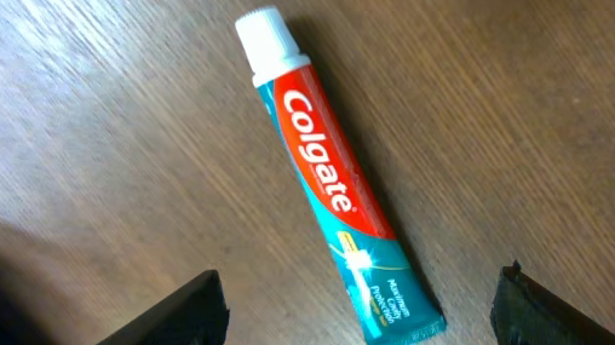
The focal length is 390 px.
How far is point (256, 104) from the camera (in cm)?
16.0
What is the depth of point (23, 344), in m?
0.203
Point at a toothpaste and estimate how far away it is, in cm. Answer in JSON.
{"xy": [401, 318], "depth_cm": 16.0}
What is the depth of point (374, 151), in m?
0.157
